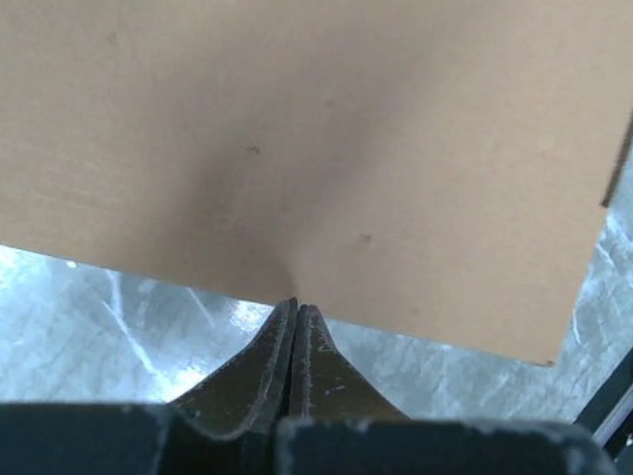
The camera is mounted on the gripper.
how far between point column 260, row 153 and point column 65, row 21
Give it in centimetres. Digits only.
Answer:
6
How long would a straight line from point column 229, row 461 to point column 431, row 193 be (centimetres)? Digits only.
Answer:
14
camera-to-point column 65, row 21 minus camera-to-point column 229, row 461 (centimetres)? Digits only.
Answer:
9
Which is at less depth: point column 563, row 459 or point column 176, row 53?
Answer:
point column 563, row 459
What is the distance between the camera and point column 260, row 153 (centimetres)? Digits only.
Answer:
15
